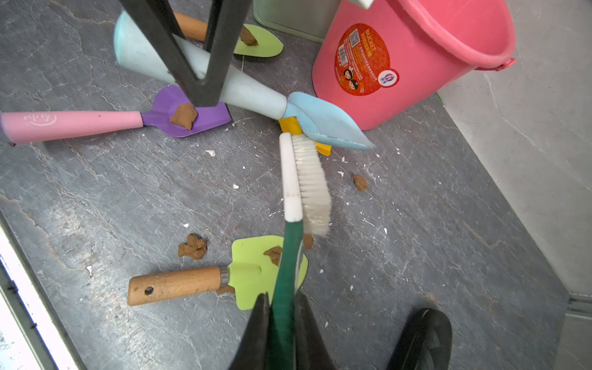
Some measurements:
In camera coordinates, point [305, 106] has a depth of 17 cm.
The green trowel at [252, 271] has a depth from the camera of 25 cm.
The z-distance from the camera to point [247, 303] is 23 cm.
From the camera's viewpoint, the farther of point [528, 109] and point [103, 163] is point [528, 109].
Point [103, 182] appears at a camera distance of 22 cm.
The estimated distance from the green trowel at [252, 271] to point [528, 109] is 60 cm.
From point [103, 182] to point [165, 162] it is 6 cm.
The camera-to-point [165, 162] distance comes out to 25 cm.
